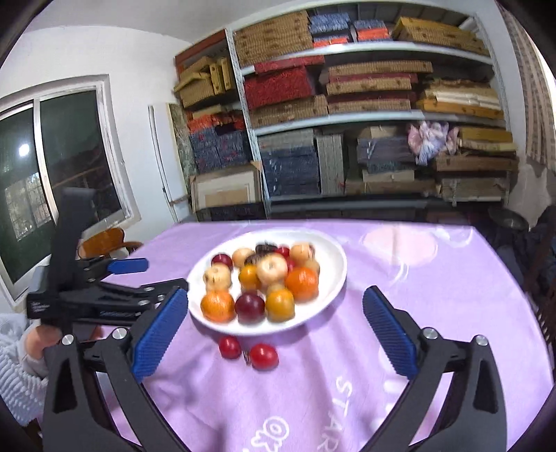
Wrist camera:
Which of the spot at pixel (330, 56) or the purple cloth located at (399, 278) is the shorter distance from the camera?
the purple cloth located at (399, 278)
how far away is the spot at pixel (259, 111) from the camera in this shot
1278 mm
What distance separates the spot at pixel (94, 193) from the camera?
1094 mm
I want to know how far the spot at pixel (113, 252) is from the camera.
998 mm
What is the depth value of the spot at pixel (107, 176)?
1144 mm
